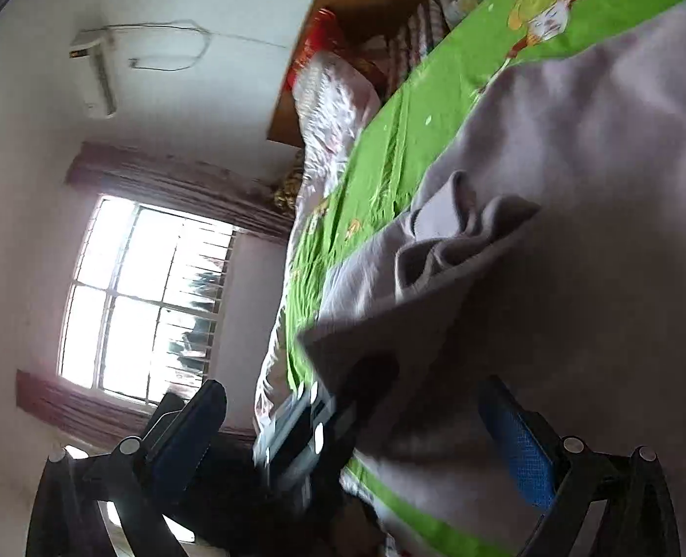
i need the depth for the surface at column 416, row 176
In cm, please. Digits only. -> 35
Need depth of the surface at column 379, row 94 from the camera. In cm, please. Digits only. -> 104
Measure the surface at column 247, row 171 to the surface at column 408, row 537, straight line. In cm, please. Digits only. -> 275
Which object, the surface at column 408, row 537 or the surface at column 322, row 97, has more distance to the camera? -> surface at column 322, row 97
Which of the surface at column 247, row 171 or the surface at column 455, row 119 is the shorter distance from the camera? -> surface at column 455, row 119
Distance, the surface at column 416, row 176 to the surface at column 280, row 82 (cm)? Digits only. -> 173
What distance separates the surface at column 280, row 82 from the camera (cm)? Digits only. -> 158
